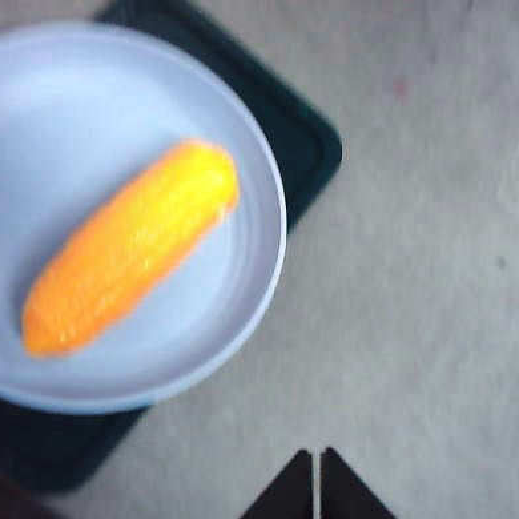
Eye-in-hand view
How long do you think the orange-yellow corn is? A rough figure will do. -> Roughly 15 cm.
Depth to the orange-yellow corn, please. A rough figure will do. -> Roughly 31 cm.
Can I get the width of the orange-yellow corn? A rough figure will do. -> Roughly 5 cm.
What distance separates the blue plate from the camera? A rough figure will do. -> Roughly 34 cm.
